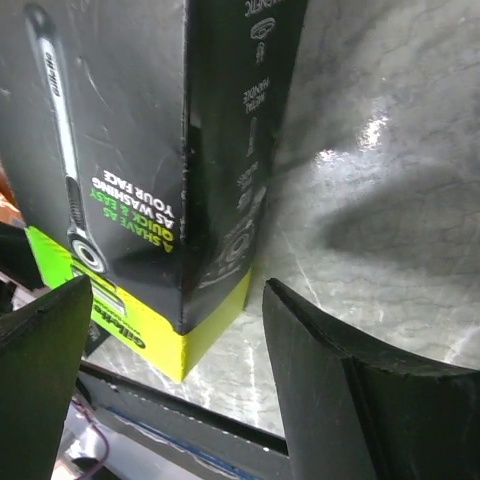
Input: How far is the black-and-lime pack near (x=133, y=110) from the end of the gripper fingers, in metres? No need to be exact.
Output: ~0.07 metres
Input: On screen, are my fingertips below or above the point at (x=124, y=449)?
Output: above
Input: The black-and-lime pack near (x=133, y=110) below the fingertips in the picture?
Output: no
